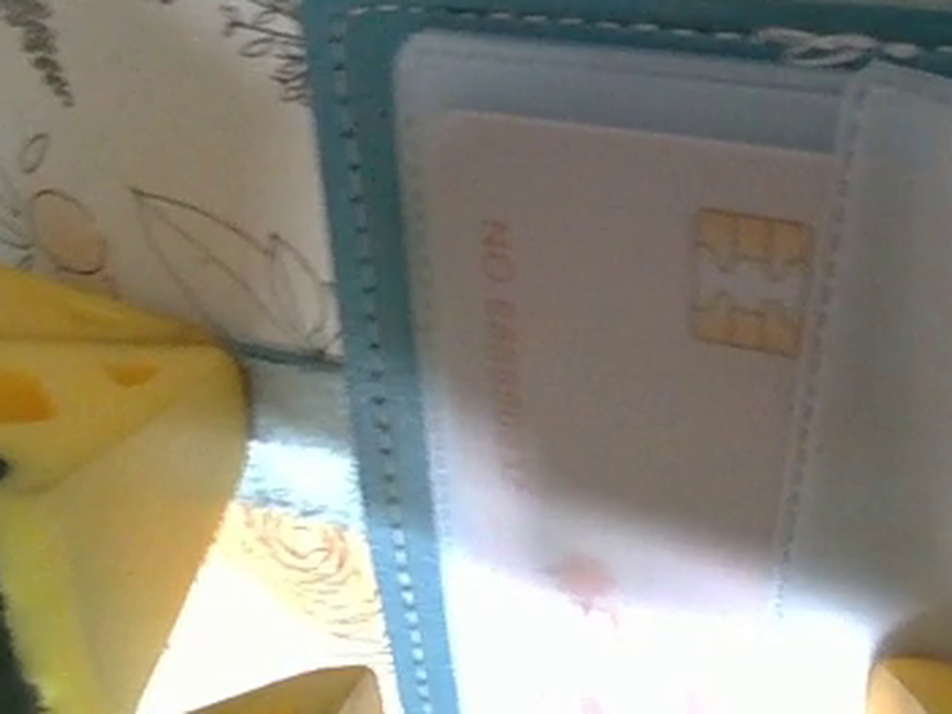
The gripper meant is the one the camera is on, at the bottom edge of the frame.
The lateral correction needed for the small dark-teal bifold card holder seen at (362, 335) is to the left.
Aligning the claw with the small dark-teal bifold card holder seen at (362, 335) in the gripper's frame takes 2.5 centimeters to the left and 2.7 centimeters up.
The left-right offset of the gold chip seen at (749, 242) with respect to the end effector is 0.9 centimeters to the right.
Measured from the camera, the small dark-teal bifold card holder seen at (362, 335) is 9.9 centimeters away.
